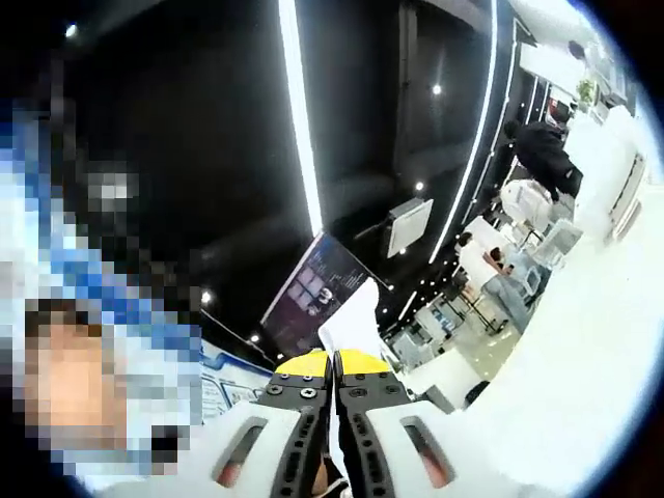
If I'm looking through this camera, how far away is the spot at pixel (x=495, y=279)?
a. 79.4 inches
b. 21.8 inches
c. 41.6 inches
a.
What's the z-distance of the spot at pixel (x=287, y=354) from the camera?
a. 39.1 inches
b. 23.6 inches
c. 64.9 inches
a.
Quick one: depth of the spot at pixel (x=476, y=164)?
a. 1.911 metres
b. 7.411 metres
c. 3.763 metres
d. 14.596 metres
c.
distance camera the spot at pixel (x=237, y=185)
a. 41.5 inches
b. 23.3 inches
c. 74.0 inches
c.
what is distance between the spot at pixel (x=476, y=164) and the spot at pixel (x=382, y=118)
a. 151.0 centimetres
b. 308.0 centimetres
b.
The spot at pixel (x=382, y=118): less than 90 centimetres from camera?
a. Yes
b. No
b.
